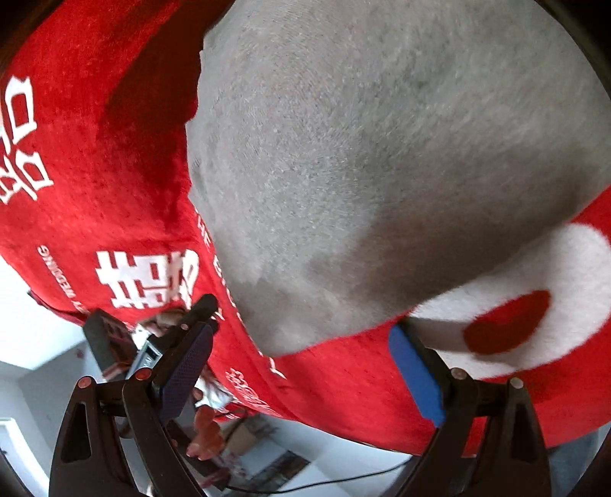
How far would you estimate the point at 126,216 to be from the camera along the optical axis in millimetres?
328

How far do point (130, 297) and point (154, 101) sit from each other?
64.6 cm

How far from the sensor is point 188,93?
0.20 m

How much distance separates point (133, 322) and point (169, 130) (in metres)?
0.90

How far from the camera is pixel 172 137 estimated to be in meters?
0.25

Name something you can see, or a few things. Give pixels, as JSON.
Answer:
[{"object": "red cloth", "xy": [96, 172]}, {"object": "white floor", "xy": [338, 457]}]

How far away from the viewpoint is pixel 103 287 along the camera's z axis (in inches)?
19.74

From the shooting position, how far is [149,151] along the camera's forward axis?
0.24 metres

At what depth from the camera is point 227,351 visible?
20.30 inches

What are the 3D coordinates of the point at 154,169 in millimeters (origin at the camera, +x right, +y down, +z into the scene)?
(-220, -136, 279)

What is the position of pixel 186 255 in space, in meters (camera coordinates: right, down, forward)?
(-0.292, -0.016, 0.543)

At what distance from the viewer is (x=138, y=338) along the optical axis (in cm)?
78.6

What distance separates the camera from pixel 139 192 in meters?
0.30
